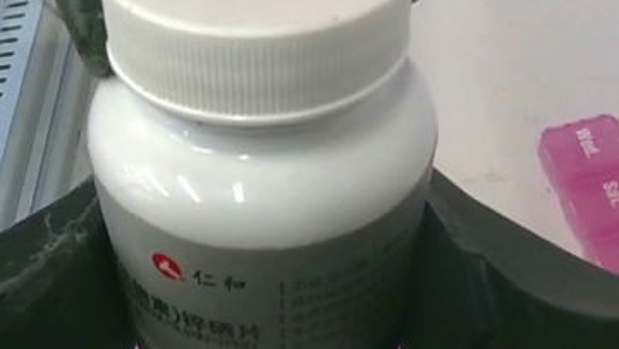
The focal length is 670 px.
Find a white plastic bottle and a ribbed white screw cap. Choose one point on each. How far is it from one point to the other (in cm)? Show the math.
White plastic bottle: at (263, 128), depth ≈ 7.7 cm
Ribbed white screw cap: at (257, 6), depth ≈ 7.4 cm
Gap in the image plane ≈ 1.4 cm
Depth gap = 7.7 − 7.4 = 0.3 cm
Total distance = √(gap in the image plane² + depth gap²) = √(1.4² + 0.3²) = 1.4 cm
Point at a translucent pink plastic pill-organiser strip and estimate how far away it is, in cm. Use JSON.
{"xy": [611, 200], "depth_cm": 31.4}
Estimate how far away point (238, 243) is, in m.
0.08
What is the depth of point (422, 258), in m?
0.11
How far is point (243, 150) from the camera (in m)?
0.08
